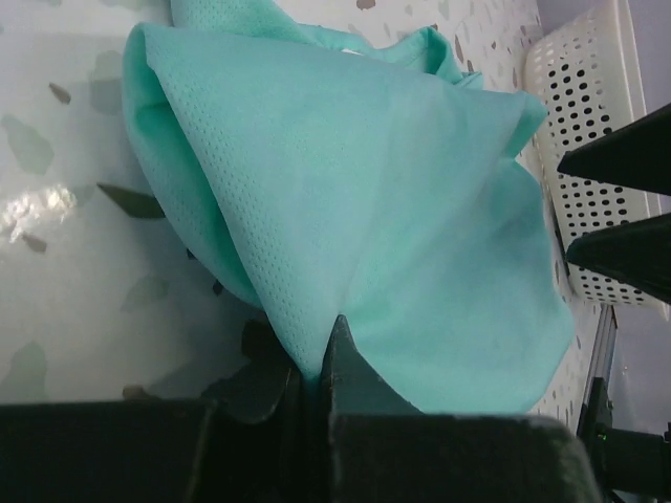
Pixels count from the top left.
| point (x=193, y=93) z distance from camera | 9.8 centimetres |
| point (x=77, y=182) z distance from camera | 10.2 centimetres |
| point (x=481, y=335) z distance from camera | 20.6 centimetres |
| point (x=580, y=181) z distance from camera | 41.4 centimetres |
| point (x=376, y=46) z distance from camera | 21.5 centimetres |
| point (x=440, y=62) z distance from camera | 24.7 centimetres |
